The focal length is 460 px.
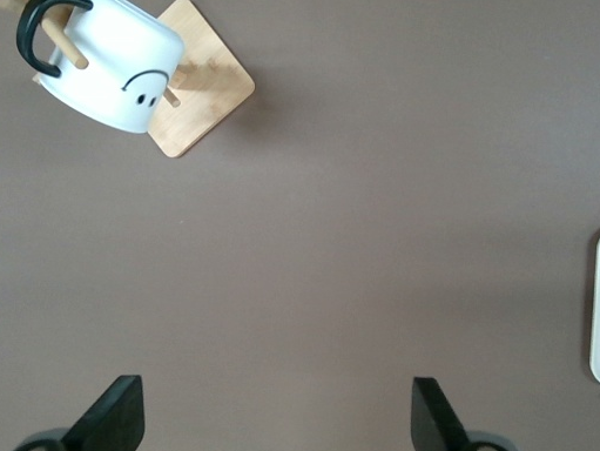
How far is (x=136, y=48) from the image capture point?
35.3 cm

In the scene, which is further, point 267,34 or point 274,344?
point 274,344

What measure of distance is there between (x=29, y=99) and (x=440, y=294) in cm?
65.8

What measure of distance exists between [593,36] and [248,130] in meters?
0.46

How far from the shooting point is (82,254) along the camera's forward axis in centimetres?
68.8

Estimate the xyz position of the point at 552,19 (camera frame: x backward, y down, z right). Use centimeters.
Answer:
(-56.6, -26.0, 31.8)

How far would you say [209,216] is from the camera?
0.66m

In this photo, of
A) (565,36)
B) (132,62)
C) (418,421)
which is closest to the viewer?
(418,421)

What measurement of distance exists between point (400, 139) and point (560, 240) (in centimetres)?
24.9

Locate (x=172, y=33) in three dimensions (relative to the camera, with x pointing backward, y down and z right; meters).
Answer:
(-0.366, -0.154, -0.103)

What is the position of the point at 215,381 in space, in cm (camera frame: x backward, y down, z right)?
(-67.8, 23.3, -12.6)

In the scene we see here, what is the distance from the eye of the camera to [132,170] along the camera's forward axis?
664 mm

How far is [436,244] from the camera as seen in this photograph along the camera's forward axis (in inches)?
24.18

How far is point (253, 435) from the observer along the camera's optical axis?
678 mm

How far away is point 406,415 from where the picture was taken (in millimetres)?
643

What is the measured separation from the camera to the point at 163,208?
663mm

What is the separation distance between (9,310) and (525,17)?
0.85m

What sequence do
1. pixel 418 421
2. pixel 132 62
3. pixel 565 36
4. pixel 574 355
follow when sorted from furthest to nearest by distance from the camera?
1. pixel 574 355
2. pixel 565 36
3. pixel 132 62
4. pixel 418 421

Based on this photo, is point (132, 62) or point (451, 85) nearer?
point (132, 62)

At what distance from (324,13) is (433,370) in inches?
20.07

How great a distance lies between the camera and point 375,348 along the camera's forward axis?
64.0 centimetres

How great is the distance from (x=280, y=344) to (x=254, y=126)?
0.31 meters

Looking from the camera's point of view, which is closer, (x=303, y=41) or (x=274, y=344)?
(x=303, y=41)
